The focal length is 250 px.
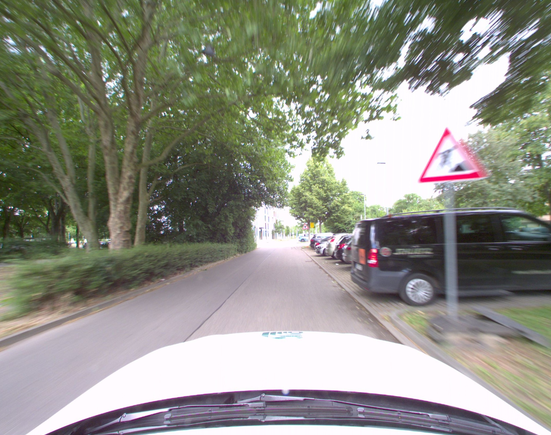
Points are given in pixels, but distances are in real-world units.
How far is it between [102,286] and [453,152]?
7.27 meters

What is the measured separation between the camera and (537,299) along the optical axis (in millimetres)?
4666

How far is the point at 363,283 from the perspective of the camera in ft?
17.5

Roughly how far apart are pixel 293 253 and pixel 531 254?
17.5 m

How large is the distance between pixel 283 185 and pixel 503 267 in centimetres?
1549

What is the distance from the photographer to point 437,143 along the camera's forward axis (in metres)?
3.32

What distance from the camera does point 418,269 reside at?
527 centimetres

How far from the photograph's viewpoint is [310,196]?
29880 millimetres

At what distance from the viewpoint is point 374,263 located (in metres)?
5.14

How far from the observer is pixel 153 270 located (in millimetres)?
7974

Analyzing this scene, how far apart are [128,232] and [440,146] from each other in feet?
32.7

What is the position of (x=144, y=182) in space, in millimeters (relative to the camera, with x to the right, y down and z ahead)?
(-6685, -1700, 13131)

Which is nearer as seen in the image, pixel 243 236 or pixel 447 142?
pixel 447 142

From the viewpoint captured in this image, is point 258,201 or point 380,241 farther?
point 258,201

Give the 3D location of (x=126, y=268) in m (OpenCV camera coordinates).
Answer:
(-3.97, 1.36, 6.72)

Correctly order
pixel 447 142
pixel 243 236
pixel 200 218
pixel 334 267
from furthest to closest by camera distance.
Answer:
pixel 243 236
pixel 200 218
pixel 334 267
pixel 447 142

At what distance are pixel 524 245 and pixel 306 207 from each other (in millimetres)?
27204

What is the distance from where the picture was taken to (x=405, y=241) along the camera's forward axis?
5.20 m

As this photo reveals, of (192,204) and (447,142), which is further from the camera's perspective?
(192,204)

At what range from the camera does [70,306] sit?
506 centimetres

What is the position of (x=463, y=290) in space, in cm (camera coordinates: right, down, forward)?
(374, 145, 493)

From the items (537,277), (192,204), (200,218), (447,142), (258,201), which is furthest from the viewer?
(258,201)

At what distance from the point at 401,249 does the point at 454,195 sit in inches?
639
